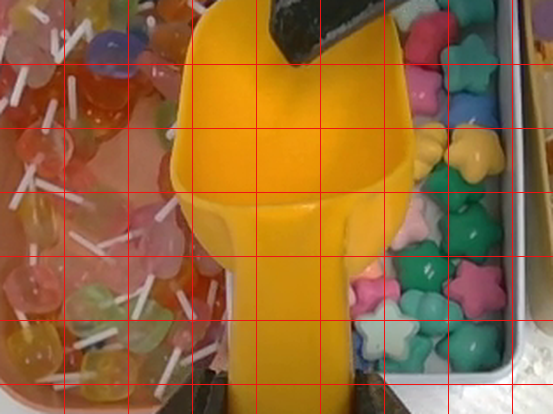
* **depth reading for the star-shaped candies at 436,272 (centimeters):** 29.2
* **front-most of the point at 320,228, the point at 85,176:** point at 320,228
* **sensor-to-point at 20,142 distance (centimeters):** 31.1
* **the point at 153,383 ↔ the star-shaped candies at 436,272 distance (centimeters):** 11.8
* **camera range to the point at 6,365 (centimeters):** 29.2
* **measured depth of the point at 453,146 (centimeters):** 29.3
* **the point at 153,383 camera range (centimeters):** 29.3
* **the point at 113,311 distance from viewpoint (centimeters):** 31.2
